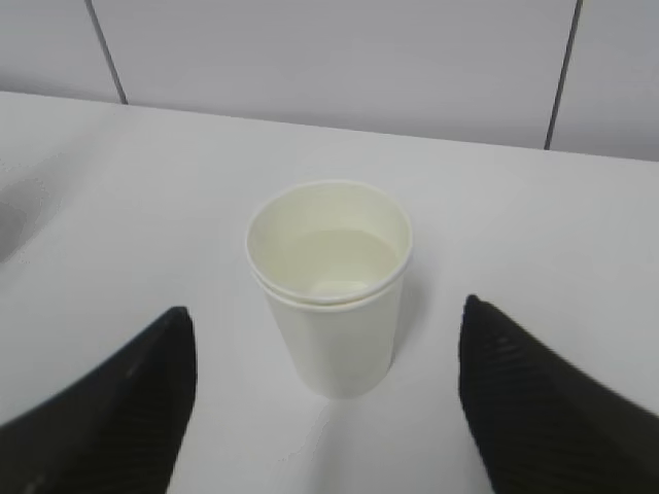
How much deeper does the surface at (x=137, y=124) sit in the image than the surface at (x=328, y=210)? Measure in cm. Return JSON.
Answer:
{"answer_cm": 23.4}
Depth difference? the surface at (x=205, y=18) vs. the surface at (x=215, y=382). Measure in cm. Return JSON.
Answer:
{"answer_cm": 16.1}
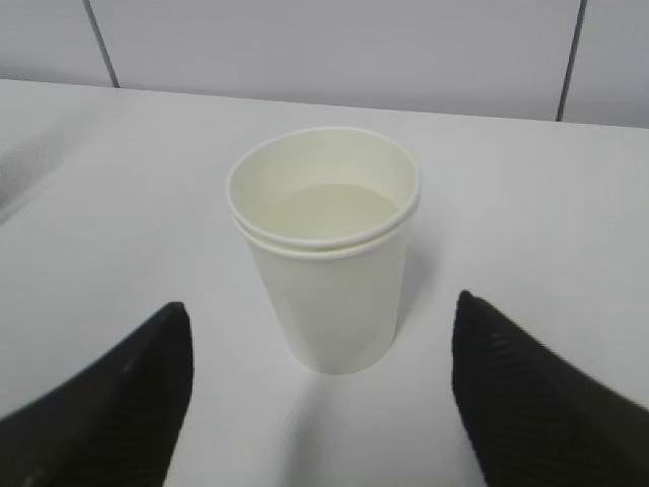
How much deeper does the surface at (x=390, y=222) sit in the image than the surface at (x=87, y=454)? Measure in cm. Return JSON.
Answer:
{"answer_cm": 10.0}
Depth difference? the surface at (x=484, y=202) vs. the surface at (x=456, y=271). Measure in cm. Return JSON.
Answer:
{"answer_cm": 4.1}
